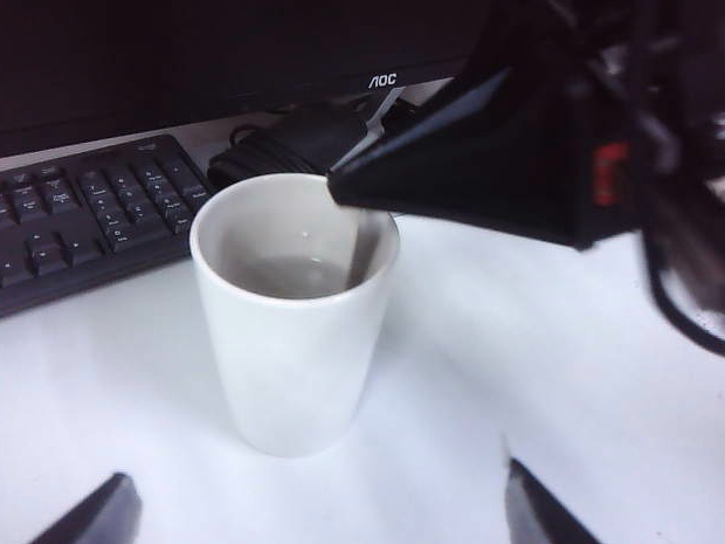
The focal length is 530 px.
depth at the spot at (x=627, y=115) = 12.5 cm
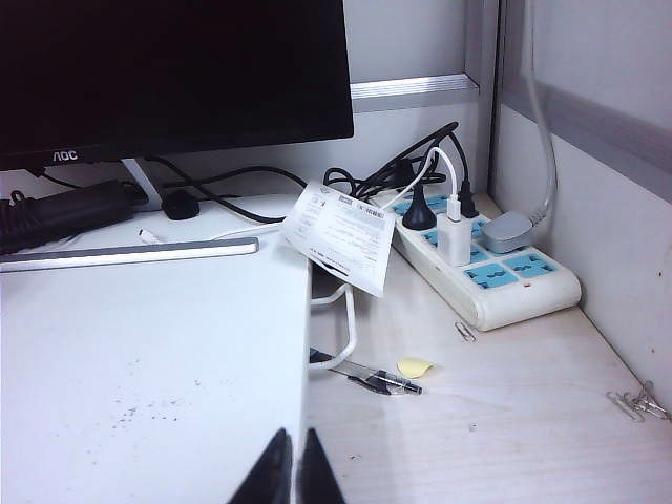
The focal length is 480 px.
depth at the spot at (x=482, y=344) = 39.0 cm
